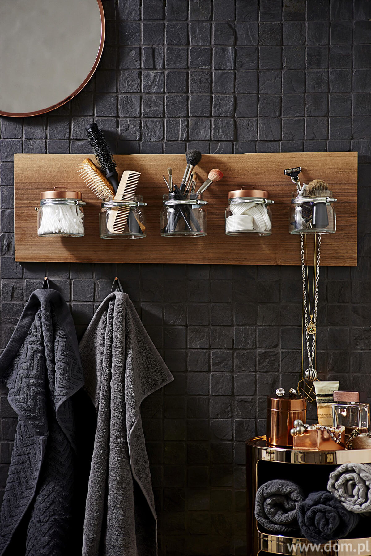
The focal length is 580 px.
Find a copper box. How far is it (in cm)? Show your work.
Pixel: (318, 441)
Endpoints: (293, 441), (345, 440)
Size in pixels = √((345 − 293)² + (441 − 440)²) = 52 px
Actual size ≈ 9.8 cm
Depth = focal length × actual size / size in pixels = 580 × 9.8 / 52 = 109.3 cm
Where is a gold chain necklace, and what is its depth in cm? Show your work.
Pixel: (313, 320)
Endpoints: (308, 400), (316, 235)
Size in pixels = √((316 − 308)² + (400 − 235)²) = 165 px
Actual size ≈ 36.1 cm
Depth = focal length × actual size / size in pixels = 580 × 36.1 / 165 = 126.9 cm
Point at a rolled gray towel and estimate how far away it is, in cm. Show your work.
Pixel: (325, 518)
Endpoints: (297, 510), (355, 526)
Size in pixels = √((355 − 297)² + (526 − 510)²) = 60 px
Actual size ≈ 10.7 cm
Depth = focal length × actual size / size in pixels = 580 × 10.7 / 60 = 103.4 cm
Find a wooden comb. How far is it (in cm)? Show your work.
Pixel: (123, 195)
Endpoints: (114, 233), (132, 170)
Size in pixels = √((132 − 114)² + (233 − 170)²) = 66 px
Actual size ≈ 13.3 cm
Depth = focal length × actual size / size in pixels = 580 × 13.3 / 66 = 116.9 cm
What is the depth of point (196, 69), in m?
1.282
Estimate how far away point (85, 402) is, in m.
1.262
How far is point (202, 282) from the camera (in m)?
1.282
